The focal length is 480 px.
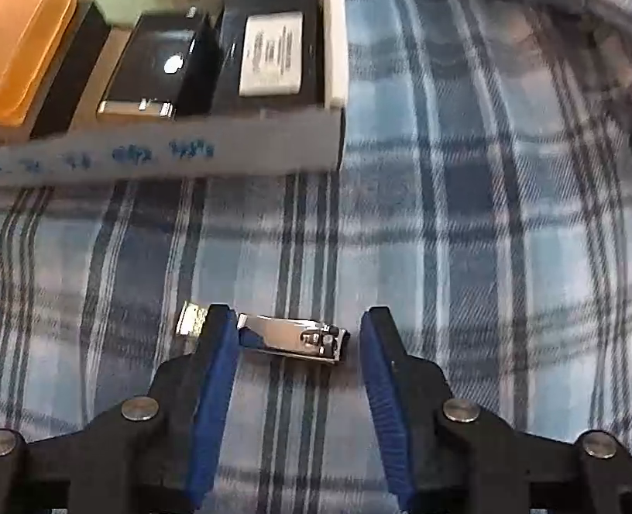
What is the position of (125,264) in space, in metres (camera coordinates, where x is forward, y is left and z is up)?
(0.145, 0.061, -0.004)

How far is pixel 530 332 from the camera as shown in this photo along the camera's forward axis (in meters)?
0.131

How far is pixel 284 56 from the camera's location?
0.466 feet

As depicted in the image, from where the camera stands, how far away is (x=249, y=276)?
0.471 feet

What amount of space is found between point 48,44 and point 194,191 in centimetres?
8.3

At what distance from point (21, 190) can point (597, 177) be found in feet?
0.691

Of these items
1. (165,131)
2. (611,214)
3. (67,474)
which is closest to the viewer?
(67,474)

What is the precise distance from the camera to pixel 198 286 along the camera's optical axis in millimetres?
143

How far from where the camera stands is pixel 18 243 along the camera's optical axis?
148 millimetres

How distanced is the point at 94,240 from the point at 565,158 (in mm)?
163

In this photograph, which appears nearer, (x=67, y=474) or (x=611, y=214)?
(x=67, y=474)

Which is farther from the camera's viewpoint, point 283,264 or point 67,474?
point 283,264

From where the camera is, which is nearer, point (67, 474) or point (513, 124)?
point (67, 474)

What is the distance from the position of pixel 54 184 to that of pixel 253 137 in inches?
3.17

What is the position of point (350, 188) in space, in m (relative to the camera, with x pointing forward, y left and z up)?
(0.150, -0.011, 0.022)

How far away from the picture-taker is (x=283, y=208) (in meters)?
0.149

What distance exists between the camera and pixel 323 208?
0.487 feet

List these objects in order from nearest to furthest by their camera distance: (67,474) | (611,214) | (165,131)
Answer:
(67,474), (165,131), (611,214)

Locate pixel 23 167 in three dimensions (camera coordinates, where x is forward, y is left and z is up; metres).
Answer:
(0.135, 0.097, 0.027)

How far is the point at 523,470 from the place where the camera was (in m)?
0.067

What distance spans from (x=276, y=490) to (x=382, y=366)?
0.054 metres

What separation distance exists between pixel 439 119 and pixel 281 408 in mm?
106

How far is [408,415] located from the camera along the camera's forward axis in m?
0.086
